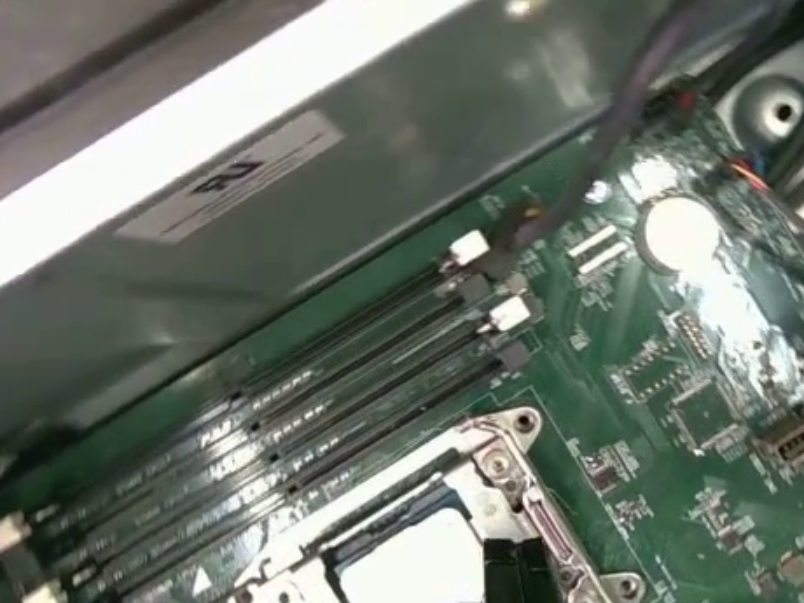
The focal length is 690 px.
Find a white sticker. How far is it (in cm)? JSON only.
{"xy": [310, 133], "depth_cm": 9.4}
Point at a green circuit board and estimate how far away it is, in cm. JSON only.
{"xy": [668, 378], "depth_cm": 20.0}
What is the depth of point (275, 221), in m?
0.122
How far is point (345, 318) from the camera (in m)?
0.198
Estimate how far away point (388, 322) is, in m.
0.198
